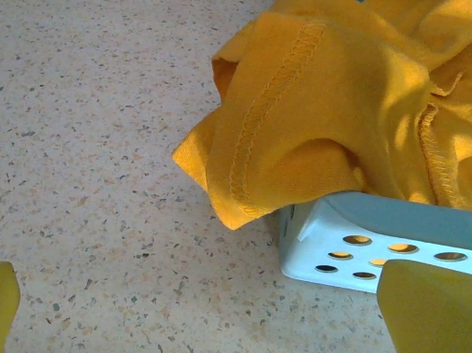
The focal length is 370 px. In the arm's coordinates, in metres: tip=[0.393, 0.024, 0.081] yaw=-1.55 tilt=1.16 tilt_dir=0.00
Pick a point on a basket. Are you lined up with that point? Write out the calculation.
Basket: at (337, 239)
Going straight down, the gripper lands at: (188, 343)
Error right in the picture ≈ 0.046 m
Error up in the picture ≈ 0.020 m
Picture right, in the arm's axes = (cos(yaw), sin(yaw)) = (cos(-1.55), sin(-1.55)) = (0.021, -1.000)
Picture up, in the arm's axes = (-sin(yaw), cos(yaw)) = (1.000, 0.021)
Move = error right × picture right + error up × picture up = 0.046 × (0.021, -1.000) + 0.020 × (1.000, 0.021) = (0.021, -0.046) m
Target = tip + move = (0.393, 0.024) + (0.021, -0.046) = (0.414, -0.022) m
Length of the move = √(0.021² + (-0.046)²) = 0.051 m
Lined up (within 0.02 m)? 0.051 ≥ 0.02, so no
